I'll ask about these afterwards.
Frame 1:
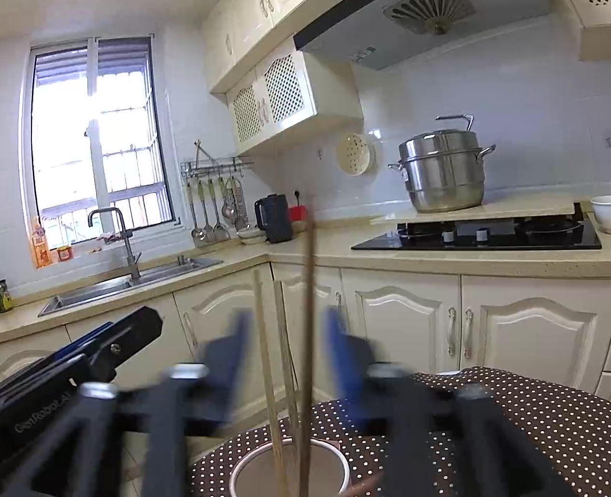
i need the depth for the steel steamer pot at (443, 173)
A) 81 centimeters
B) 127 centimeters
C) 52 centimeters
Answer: A)
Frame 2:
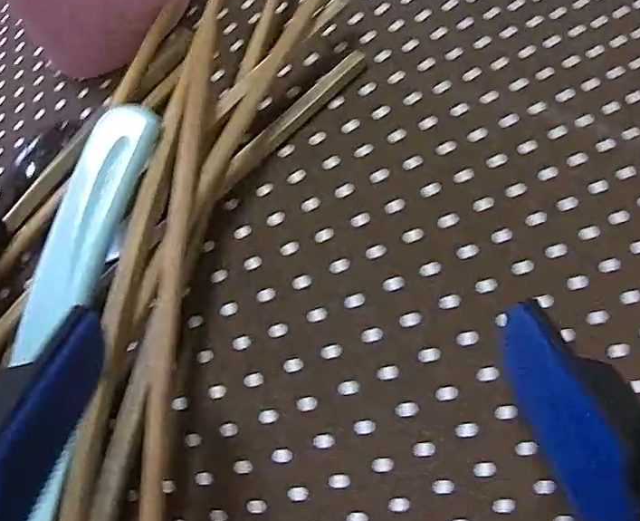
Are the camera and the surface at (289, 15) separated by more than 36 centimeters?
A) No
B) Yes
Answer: A)
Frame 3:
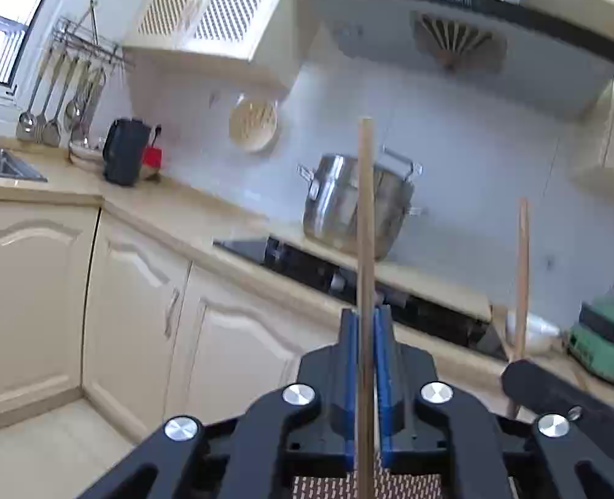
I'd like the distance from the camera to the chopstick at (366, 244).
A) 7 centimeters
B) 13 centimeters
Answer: B)
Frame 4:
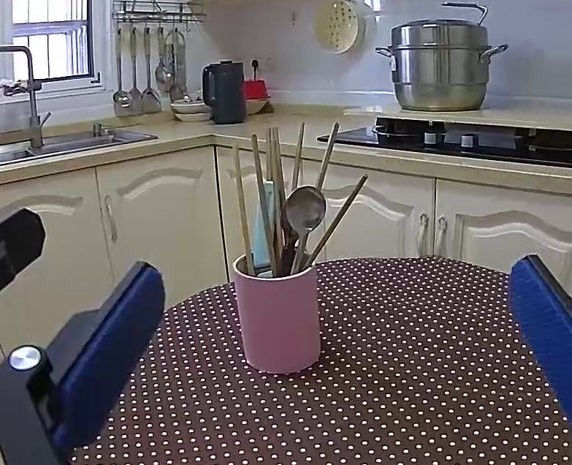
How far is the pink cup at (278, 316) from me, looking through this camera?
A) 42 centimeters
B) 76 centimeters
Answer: A)
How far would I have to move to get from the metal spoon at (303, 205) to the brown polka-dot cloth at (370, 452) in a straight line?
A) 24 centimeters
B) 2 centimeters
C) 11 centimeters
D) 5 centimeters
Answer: A)
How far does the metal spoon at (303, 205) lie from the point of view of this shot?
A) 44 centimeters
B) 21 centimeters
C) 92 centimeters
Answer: A)
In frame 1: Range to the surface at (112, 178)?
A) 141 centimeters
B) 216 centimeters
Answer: A)
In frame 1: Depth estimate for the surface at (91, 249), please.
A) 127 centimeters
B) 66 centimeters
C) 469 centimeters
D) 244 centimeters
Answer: A)
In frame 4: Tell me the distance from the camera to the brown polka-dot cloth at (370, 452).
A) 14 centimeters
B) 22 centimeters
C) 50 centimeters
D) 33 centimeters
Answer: D)
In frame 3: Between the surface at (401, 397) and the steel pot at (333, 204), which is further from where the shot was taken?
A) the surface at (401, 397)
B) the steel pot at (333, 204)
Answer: B)
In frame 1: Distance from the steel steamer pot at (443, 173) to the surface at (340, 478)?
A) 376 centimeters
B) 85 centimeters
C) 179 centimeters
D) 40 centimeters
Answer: B)
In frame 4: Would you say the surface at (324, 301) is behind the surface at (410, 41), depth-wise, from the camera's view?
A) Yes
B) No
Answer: B)
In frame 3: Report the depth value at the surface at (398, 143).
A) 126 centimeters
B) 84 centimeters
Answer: A)
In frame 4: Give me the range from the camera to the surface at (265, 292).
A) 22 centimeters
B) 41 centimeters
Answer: B)
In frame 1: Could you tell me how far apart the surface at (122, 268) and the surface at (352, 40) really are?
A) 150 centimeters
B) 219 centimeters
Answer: A)
